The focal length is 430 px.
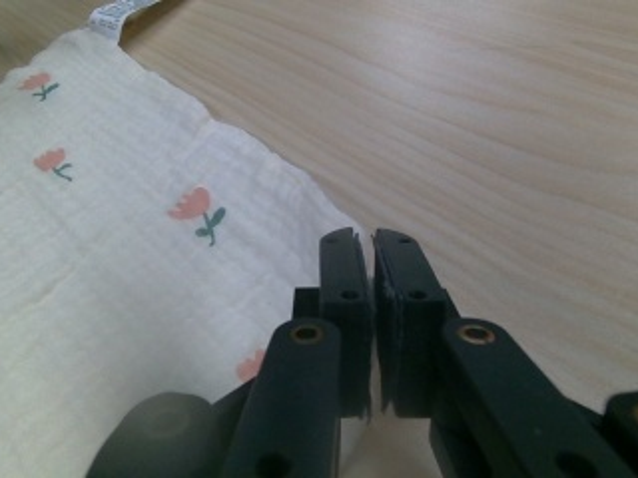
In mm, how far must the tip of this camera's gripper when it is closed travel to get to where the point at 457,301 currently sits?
40

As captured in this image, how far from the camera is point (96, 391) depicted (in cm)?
13.7

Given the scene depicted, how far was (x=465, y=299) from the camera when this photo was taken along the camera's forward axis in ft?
0.432

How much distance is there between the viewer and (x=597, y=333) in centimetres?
11.9

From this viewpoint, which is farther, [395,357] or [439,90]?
[439,90]

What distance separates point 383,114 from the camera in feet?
0.599

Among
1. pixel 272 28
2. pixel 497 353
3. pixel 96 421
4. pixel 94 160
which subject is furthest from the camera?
pixel 272 28

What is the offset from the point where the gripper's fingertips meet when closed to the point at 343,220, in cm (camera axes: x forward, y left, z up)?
(4.4, 0.2, 1.3)

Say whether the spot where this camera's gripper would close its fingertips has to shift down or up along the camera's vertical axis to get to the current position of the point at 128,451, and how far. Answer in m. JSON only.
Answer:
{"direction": "down", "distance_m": 0.017}

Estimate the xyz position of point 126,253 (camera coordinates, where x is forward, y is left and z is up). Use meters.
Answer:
(0.166, 0.073, -0.006)

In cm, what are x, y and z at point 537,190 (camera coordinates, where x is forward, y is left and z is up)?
(14.9, -7.6, 1.7)

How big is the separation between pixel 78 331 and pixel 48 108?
0.144 metres

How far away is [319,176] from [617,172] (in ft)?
0.344

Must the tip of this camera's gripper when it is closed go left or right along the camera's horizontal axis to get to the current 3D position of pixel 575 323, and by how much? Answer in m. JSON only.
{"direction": "right", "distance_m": 0.062}

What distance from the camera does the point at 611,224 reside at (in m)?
0.136

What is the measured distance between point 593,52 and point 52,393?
243 mm

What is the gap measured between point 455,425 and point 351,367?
1.9cm

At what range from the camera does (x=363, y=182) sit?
165 millimetres

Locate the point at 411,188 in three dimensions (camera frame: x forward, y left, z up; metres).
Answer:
(0.159, -0.034, 0.019)

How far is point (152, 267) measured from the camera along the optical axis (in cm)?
16.0

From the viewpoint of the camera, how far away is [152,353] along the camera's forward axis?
14.1 cm

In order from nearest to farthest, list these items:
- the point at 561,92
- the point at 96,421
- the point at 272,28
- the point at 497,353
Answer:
the point at 497,353 → the point at 96,421 → the point at 561,92 → the point at 272,28

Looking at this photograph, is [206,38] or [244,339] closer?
[244,339]

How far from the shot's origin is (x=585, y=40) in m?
0.185

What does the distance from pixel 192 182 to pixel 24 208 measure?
7.8 cm

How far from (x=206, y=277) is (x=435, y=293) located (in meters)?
0.101
